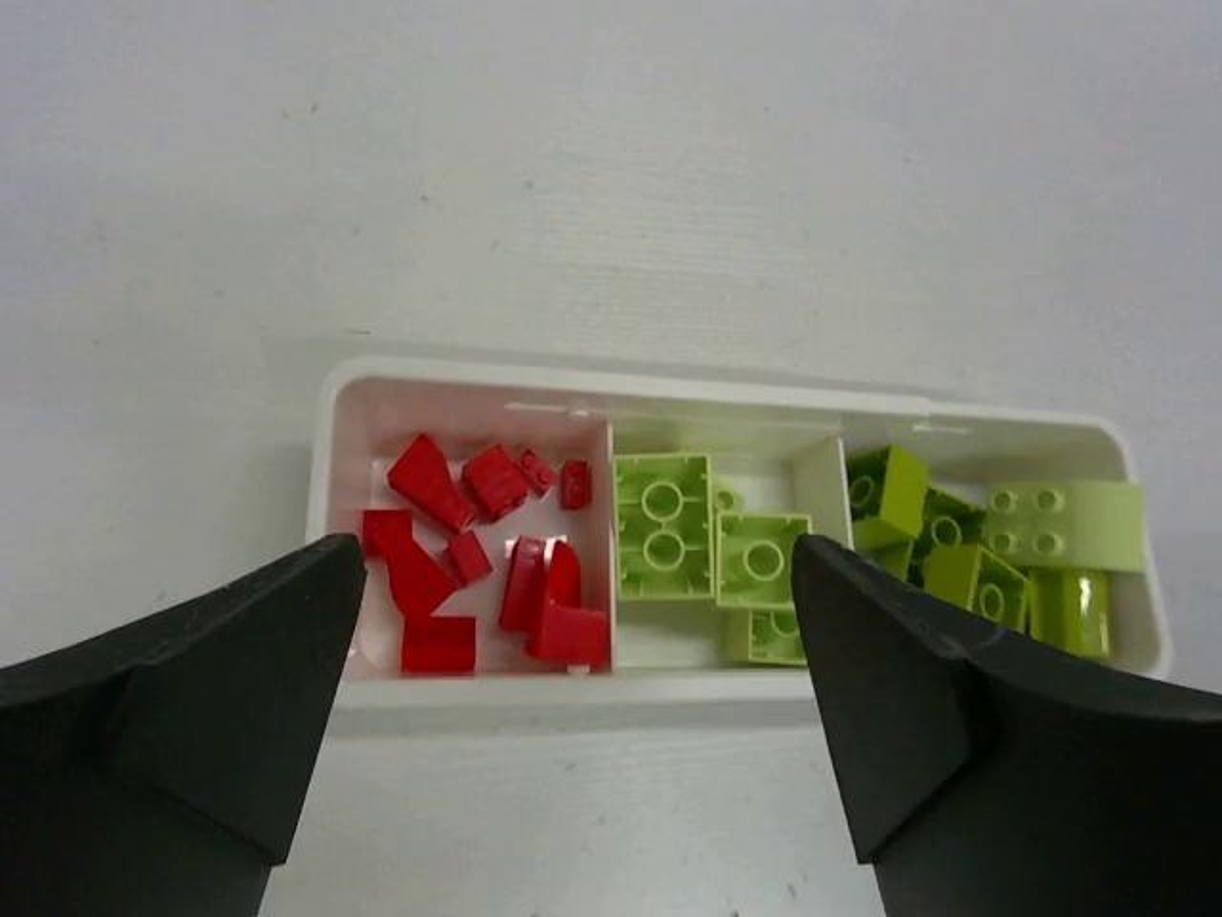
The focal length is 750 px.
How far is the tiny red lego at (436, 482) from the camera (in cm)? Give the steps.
Actual span ≈ 3.2 cm
Edge pixels: (401, 455), (474, 513)
Span in the image = √((474 - 401)² + (513 - 455)²) = 93 px
Distance from the camera = focal length × actual span / span in the image = 750 × 3.2 / 93 = 25.8 cm
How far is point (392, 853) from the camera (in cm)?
24.1
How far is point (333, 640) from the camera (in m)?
0.134
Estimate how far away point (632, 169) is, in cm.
33.3
